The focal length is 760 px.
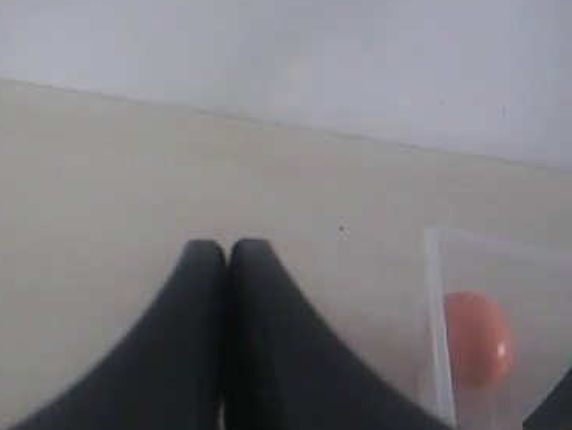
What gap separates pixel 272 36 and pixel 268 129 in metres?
0.089

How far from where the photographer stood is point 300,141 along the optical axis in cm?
69.6

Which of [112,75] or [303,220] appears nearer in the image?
[303,220]

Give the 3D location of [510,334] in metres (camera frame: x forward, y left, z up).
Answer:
(0.420, -0.117, -0.061)

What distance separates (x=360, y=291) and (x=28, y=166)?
278 millimetres

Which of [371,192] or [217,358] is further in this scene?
[371,192]

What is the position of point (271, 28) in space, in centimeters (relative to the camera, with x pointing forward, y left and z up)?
(66.6, 1.3, 16.6)

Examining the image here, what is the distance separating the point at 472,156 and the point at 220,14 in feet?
0.870

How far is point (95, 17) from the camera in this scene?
67.9 centimetres

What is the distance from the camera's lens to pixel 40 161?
0.597 meters

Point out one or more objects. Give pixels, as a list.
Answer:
- box wall [435,302]

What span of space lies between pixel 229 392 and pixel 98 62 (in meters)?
0.646

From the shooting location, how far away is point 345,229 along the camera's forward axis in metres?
0.569

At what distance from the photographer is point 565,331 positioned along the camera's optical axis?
470 mm

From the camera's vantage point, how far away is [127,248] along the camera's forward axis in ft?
1.677

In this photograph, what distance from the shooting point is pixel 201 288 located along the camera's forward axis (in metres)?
0.098

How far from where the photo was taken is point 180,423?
6.8 cm

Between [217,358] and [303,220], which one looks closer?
[217,358]
